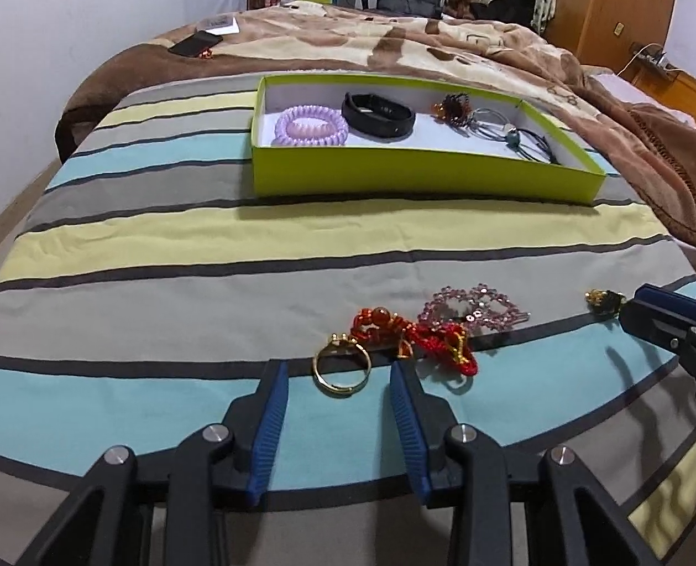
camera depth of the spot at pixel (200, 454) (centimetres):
6.7
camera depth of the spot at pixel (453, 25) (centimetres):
110.0
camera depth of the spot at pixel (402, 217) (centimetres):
19.1
